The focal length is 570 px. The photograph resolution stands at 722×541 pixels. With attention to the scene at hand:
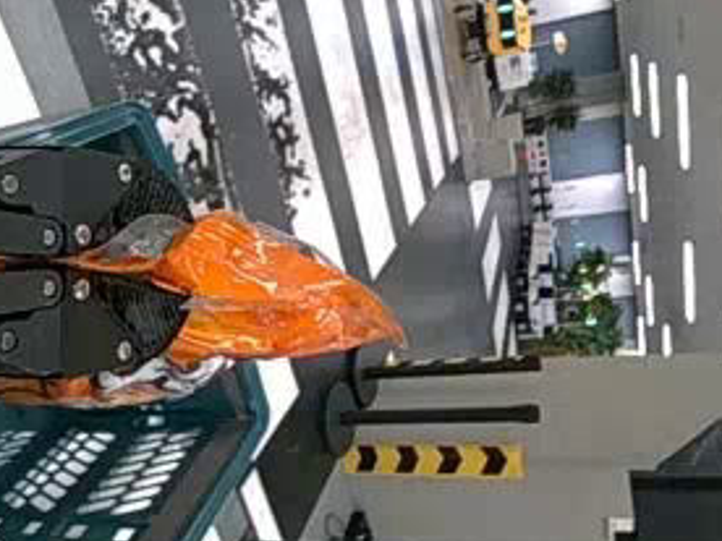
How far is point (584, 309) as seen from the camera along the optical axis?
9.842 meters

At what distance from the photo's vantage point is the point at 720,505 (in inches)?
55.05

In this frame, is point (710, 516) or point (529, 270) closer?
point (710, 516)

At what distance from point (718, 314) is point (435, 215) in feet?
13.704

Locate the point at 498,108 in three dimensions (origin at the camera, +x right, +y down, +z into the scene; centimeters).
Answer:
(216.1, -255.4, 883.2)

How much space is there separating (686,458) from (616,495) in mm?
783

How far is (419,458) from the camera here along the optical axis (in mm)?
2436

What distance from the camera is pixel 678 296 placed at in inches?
340.38

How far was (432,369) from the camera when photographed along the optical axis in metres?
2.727

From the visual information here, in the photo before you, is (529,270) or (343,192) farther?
(529,270)

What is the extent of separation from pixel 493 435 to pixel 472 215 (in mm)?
4196

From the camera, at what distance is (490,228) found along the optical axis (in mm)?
7644

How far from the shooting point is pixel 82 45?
1.401 m

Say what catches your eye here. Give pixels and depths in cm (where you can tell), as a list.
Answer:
- orange snack bag (268,294)
- green-blue crate (244,432): 33.4 cm

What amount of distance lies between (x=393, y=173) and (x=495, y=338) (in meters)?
4.061

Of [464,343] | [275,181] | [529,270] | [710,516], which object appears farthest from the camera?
[529,270]

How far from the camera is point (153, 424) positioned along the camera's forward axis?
0.365 meters

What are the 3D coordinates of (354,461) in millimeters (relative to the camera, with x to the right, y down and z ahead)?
(-28, 855, 2552)
